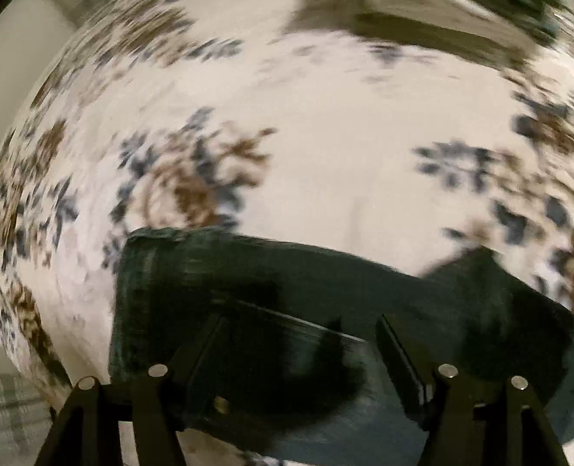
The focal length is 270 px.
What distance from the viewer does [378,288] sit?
158 mm

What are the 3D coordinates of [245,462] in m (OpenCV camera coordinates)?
(-0.044, 0.218, 0.178)

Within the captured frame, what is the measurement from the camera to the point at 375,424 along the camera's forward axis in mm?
140

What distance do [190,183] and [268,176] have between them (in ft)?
0.245

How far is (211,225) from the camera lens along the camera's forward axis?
218 millimetres

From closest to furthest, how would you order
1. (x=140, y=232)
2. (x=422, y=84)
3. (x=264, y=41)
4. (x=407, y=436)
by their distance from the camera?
(x=407, y=436) < (x=140, y=232) < (x=422, y=84) < (x=264, y=41)

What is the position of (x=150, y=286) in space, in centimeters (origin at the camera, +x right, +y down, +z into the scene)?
(-10.0, 3.8, 17.1)

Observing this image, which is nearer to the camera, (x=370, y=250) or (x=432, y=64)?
(x=370, y=250)

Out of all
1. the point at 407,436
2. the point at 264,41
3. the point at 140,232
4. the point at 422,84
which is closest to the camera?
the point at 407,436

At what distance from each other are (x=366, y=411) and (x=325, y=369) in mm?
45

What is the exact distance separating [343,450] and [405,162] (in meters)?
0.238

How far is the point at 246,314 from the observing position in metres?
0.160

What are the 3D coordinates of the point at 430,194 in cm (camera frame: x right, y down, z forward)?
(11.9, -3.3, 19.6)

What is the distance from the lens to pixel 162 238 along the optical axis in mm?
181

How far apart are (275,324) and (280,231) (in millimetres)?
77

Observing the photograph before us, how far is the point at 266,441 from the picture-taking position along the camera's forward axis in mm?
147

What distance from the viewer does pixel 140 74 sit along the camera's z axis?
29.7cm

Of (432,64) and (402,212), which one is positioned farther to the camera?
(432,64)

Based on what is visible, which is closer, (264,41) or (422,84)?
(422,84)

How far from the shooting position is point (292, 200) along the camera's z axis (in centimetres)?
21.3

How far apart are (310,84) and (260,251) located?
7.26 inches

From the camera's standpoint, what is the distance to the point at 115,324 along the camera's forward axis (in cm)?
17.2

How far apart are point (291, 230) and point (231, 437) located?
0.563 ft
